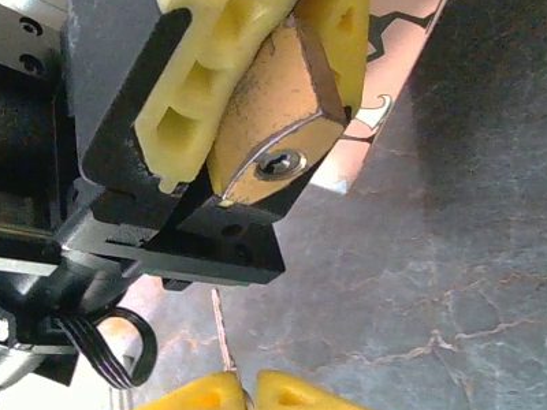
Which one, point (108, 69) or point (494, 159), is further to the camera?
point (494, 159)

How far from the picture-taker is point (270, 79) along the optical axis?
4.05 inches

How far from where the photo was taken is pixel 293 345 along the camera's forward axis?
0.937 ft

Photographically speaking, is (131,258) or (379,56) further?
(379,56)

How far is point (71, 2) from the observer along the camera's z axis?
12.7cm

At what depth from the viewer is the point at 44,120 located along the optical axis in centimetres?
13.1

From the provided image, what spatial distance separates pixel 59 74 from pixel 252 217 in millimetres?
63

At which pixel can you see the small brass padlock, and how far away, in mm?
[275,127], 98 mm

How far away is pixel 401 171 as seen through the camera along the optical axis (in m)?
0.251

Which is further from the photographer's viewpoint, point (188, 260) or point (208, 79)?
point (188, 260)

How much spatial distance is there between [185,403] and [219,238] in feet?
0.224

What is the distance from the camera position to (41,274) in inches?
5.02

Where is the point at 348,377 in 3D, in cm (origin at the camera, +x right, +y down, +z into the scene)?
(3.2, 7.4, 23.2)

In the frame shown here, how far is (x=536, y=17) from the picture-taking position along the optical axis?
203mm

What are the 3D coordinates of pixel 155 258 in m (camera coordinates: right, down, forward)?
(-0.030, 0.014, 0.134)

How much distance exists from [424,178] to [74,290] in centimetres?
15.1

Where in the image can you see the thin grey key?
[220, 327]

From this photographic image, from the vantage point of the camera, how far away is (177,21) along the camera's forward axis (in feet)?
0.312

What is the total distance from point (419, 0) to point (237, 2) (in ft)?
0.201
